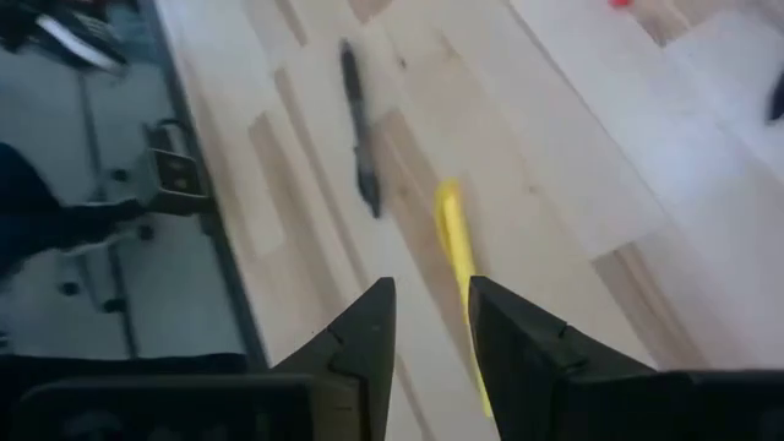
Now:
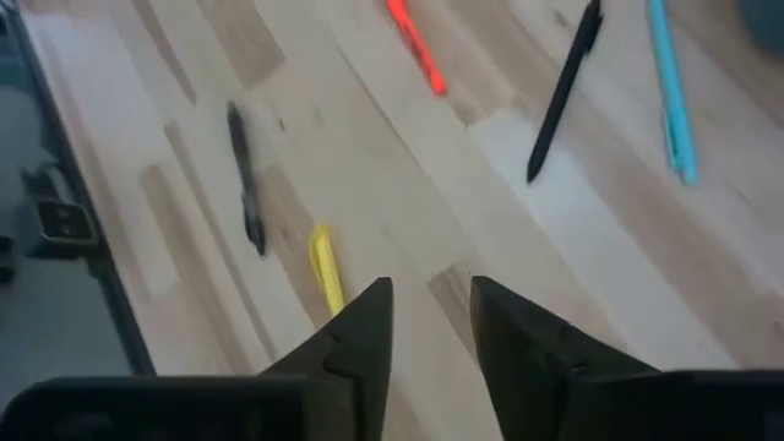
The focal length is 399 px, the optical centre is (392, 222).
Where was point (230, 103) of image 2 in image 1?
[344, 41]
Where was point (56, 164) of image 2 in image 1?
[174, 120]
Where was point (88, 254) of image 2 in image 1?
[201, 211]
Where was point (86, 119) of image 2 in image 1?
[200, 71]
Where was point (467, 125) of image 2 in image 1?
[661, 43]
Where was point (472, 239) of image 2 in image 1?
[665, 202]
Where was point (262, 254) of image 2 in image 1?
[377, 214]
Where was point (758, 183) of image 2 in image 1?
out of view
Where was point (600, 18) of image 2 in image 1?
out of view
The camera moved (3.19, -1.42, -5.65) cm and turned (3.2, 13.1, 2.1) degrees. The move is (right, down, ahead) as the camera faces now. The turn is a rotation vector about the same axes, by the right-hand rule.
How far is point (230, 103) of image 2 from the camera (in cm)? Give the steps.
Match in image 1: (344, 41)
Lens distortion: small
With the camera's turn undone = (344, 41) rotated by (-3.2, -13.1, -2.1) degrees = (243, 61)
Disparity in y = 61 - 103 = -42 px
Pixels from centre = 61 - 222 = -161 px
Depth = (focal length * move down - pixels from centre * move ahead) / disparity = (399 * (-1.42) - (-161) * (-5.65)) / (-42) = (-566.58 - 909.65) / (-42) = -1476.23 / (-42) = 35.1 cm
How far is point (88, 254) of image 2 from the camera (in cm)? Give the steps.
Match in image 1: (201, 211)
Lens distortion: small
With the camera's turn undone = (201, 211) rotated by (-3.2, -13.1, -2.1) degrees = (73, 243)
Disparity in x = 73 - 88 = -15 px
Pixels from centre = 73 - 392 = -319 px
Depth = (focal length * move right - pixels from centre * move ahead) / disparity = (399 * 3.19 - (-319) * (-5.65)) / (-15) = (1272.81 - 1802.35) / (-15) = -529.54 / (-15) = 35.3 cm
